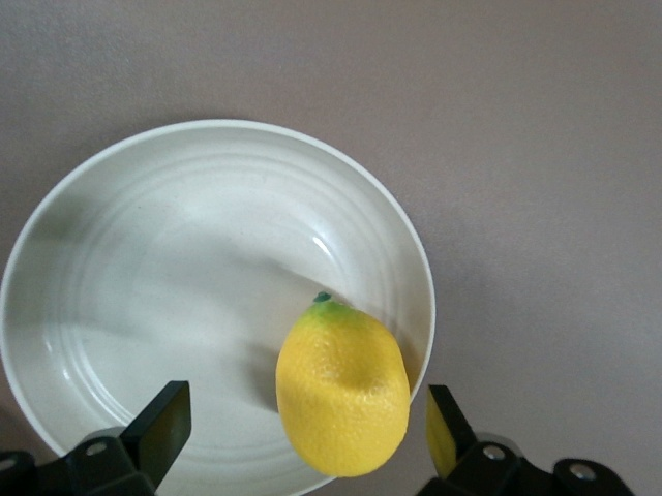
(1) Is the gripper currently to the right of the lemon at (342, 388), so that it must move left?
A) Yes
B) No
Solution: B
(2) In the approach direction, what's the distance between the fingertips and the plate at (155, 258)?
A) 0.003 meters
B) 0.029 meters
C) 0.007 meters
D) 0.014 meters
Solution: B
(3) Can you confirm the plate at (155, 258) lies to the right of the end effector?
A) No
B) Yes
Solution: A
